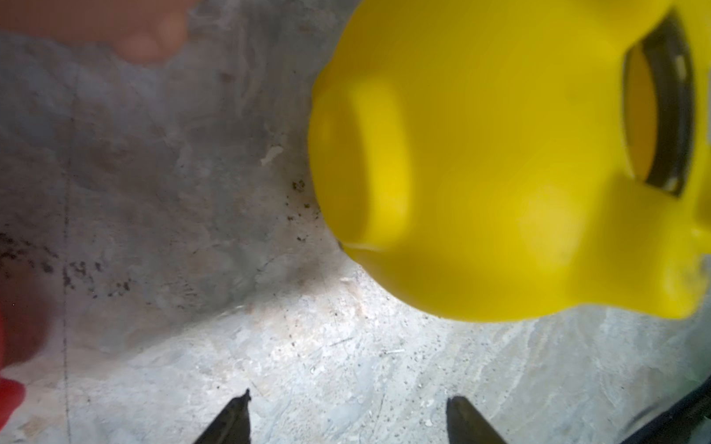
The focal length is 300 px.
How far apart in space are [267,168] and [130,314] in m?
0.083

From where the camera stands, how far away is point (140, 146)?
0.384ft

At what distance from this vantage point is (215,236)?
5.06 inches

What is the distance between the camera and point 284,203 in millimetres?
136

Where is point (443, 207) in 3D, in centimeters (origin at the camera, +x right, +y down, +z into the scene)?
(1.9, -0.3, 6.5)

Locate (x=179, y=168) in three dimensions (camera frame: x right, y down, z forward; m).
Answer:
(-0.073, -0.021, 0.122)

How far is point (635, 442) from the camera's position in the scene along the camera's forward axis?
0.806 feet

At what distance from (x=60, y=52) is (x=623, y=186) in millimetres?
174

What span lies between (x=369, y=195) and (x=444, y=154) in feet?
0.058

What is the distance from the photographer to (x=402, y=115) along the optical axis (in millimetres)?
65

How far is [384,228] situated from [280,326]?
9.6cm

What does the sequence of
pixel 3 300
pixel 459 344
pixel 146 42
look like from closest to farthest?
pixel 146 42
pixel 3 300
pixel 459 344

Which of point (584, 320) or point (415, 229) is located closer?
point (415, 229)

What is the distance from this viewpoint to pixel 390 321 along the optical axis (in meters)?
0.160

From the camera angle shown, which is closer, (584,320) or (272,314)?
(272,314)

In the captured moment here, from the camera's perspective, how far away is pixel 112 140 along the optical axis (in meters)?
0.114

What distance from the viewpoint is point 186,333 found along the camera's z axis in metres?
0.128

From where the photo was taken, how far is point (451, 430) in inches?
3.49

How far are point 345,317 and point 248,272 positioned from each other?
0.053m

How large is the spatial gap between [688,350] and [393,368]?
28.2cm

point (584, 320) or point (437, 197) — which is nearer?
point (437, 197)

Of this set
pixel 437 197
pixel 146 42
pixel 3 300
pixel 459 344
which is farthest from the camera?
pixel 459 344

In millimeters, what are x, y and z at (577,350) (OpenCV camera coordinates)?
(159, 87, 212)
